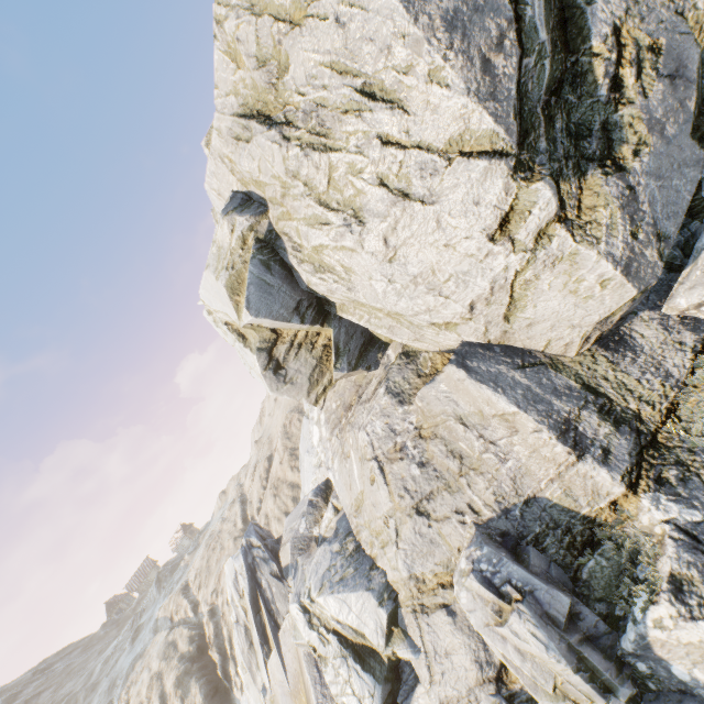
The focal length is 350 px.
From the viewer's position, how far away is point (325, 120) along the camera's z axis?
9.49 meters

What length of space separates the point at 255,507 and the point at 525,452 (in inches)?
1293

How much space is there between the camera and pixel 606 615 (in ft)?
26.8

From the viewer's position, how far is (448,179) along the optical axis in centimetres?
816

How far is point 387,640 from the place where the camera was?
11.5m

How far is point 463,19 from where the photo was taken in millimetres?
7281

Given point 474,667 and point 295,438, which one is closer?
point 474,667

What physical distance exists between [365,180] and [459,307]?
4366 mm

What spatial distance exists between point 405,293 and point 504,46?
19.1ft

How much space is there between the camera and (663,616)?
7164mm

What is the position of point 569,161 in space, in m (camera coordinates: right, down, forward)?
(4.81, -4.22, 7.79)

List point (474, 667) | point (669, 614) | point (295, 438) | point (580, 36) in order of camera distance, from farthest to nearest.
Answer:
point (295, 438), point (474, 667), point (580, 36), point (669, 614)

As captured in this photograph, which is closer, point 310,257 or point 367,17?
point 367,17

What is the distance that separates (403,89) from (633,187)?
542 centimetres

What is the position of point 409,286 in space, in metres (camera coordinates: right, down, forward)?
(1.70, -1.93, 10.38)

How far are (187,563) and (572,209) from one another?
200ft

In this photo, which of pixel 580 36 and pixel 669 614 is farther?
pixel 580 36

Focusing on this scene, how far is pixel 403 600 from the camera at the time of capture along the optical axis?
38.2 feet

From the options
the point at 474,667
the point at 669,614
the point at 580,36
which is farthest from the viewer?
the point at 474,667

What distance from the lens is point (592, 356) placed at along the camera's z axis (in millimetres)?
9383

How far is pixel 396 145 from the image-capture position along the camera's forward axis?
859 cm

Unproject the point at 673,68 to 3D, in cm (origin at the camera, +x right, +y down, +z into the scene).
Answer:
(672, -592, 735)

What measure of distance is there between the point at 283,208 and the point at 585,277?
950 cm
